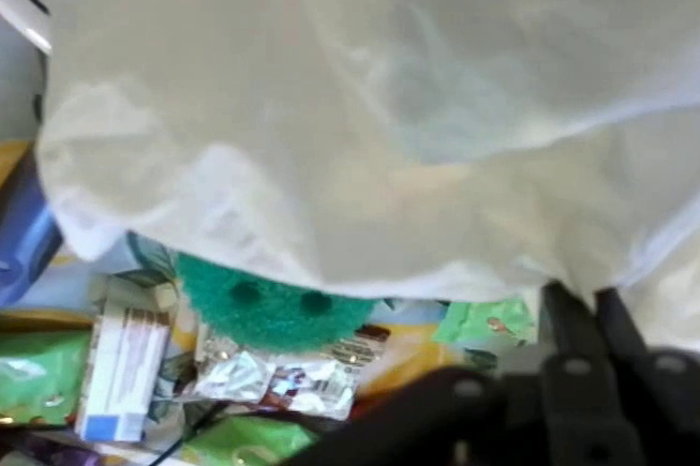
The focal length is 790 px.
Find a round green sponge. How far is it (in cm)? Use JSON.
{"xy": [278, 316], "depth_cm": 38.3}
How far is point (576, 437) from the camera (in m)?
0.10
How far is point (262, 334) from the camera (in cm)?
39.0
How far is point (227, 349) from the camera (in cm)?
42.1
